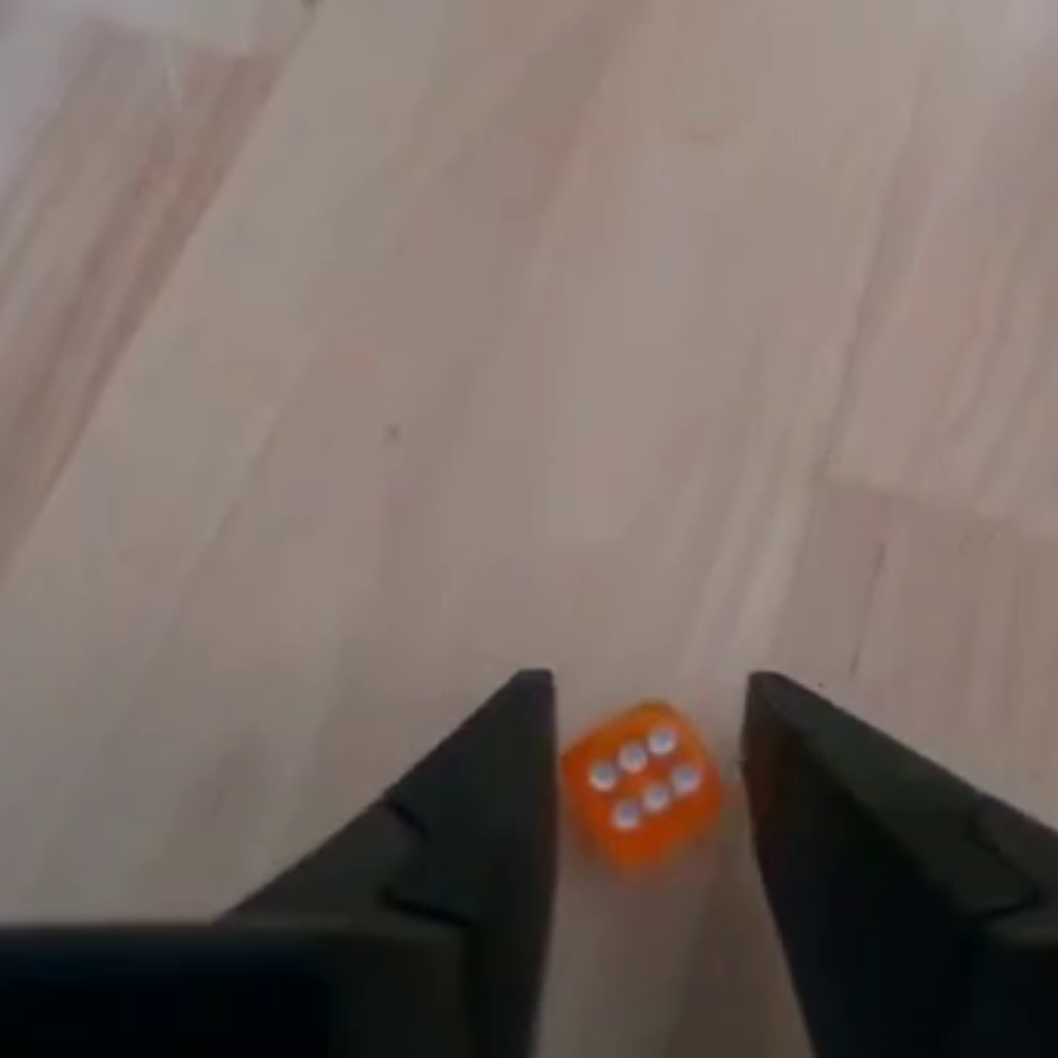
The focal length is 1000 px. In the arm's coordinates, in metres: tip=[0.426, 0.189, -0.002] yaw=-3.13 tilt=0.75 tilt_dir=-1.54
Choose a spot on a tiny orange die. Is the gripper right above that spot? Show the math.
Tiny orange die: pixel (636, 771)
Where the gripper would land: (665, 722)
Error right in the image ≈ -0.003 m
Error up in the image ≈ -0.006 m
Image right, in the arm's axes = (cos(yaw), sin(yaw)) = (cos(-3.13), sin(-3.13)) = (-1.000, -0.012)
Image up, in the arm's axes = (-sin(yaw), cos(yaw)) = (0.012, -1.000)
Move = error right × image right + error up × image up = -0.003 × (-1.000, -0.012) + (-0.006) × (0.012, -1.000) = (0.003, 0.006) m
New position = tip + move = (0.426, 0.189) + (0.003, 0.006) = (0.429, 0.195) m
Distance to move = √(0.003² + 0.006²) = 0.007 m
Lined up (within 0.02 m)? 0.007 < 0.02, so yes
